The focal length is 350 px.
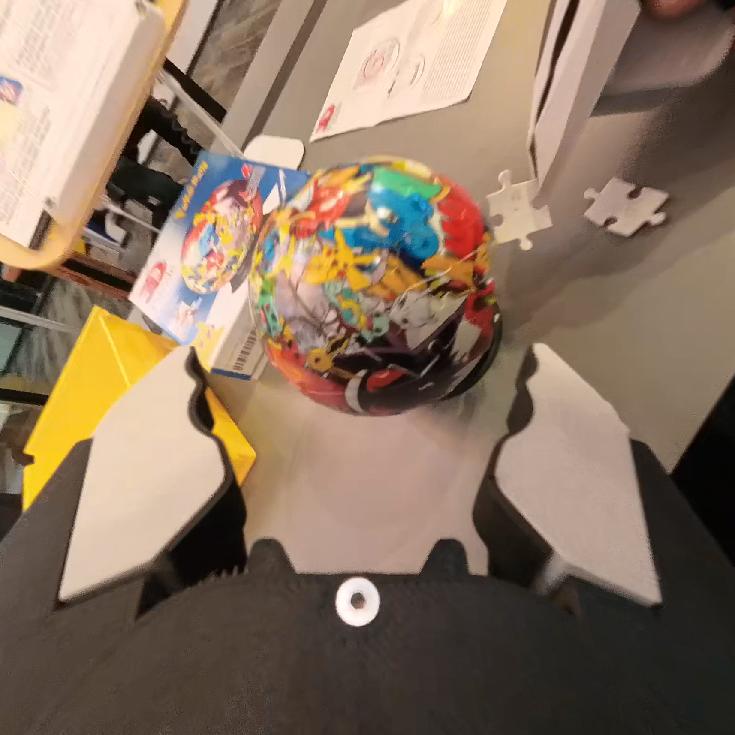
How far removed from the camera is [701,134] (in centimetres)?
17.6

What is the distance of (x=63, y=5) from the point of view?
302 millimetres

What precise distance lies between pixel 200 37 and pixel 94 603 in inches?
207.07

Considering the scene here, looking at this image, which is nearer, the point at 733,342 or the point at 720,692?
the point at 720,692

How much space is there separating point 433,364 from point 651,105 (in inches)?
6.62

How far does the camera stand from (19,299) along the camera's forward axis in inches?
176.23

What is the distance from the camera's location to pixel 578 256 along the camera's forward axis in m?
0.196

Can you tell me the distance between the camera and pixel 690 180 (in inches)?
6.83

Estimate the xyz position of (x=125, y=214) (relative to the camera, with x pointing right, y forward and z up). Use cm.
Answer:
(-157.1, 217.9, 99.2)

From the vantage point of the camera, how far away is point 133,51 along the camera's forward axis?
299mm

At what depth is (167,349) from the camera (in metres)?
0.416

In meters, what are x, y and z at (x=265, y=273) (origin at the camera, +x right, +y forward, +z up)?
(-0.042, 0.139, 0.038)

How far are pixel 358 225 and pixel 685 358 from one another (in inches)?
6.17

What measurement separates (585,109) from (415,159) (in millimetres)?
175

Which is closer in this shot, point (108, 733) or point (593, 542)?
point (108, 733)

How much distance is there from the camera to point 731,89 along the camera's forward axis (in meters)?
0.173

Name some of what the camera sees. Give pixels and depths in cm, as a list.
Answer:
- grey table (573, 308): 19.1 cm
- puzzle ball (372, 286): 12.2 cm
- blue box (203, 257): 33.6 cm
- printed instruction sheet (417, 52): 32.6 cm
- yellow box (84, 386): 43.2 cm
